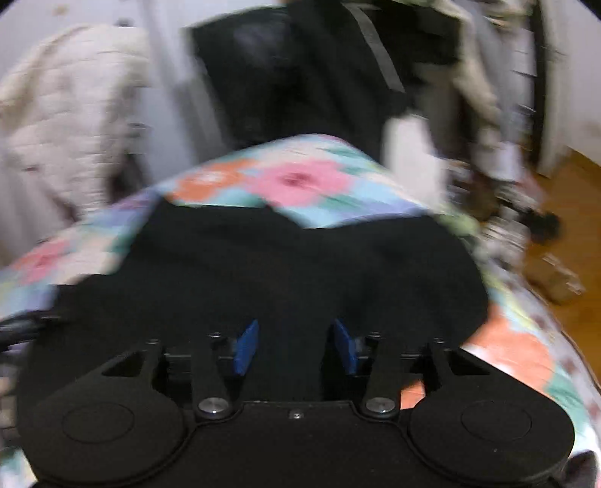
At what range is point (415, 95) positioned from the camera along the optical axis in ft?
2.49

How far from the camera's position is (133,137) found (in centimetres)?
78.6

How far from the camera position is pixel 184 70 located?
0.87 m

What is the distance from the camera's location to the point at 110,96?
1.811 ft

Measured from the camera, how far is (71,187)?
2.097 feet

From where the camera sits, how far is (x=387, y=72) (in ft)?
2.29

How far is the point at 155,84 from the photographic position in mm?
867

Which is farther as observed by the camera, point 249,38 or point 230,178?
point 249,38

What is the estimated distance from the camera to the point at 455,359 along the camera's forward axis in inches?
3.01

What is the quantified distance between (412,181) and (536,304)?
0.63m

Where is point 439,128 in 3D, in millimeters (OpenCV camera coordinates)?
(634, -537, 1108)

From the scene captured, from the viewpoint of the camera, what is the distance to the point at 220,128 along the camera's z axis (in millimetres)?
790

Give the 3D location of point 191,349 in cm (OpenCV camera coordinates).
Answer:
(-3.6, 3.5, 8.4)

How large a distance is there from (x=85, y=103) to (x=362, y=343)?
2.782ft

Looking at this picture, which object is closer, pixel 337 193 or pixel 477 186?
pixel 337 193

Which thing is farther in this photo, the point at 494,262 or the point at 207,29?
the point at 494,262

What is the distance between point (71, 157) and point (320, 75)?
75.6 cm

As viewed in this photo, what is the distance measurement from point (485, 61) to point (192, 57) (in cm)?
106.1

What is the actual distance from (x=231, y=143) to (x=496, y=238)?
102.9 cm

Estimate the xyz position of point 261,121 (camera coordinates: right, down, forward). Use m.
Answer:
(-0.112, -0.356, 0.757)

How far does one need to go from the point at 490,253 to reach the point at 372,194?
871 millimetres

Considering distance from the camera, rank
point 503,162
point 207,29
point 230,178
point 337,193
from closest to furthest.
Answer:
point 337,193 < point 230,178 < point 207,29 < point 503,162

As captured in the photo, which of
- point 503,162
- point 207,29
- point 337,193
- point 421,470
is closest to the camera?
point 421,470
